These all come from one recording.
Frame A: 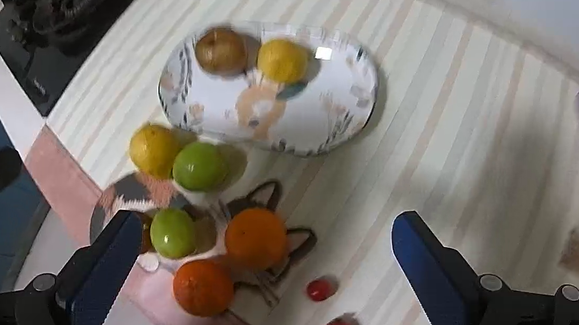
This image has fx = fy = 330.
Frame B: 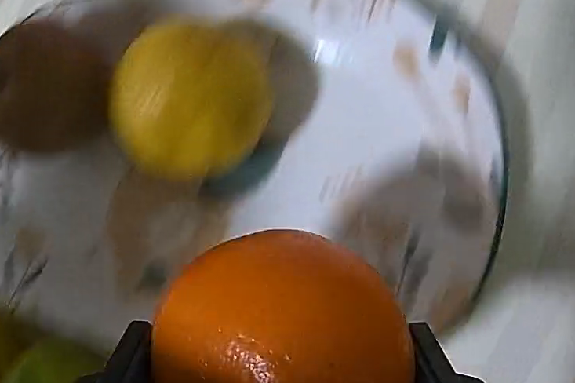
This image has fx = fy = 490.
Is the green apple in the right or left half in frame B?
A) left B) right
A) left
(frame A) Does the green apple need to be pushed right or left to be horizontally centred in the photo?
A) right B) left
A) right
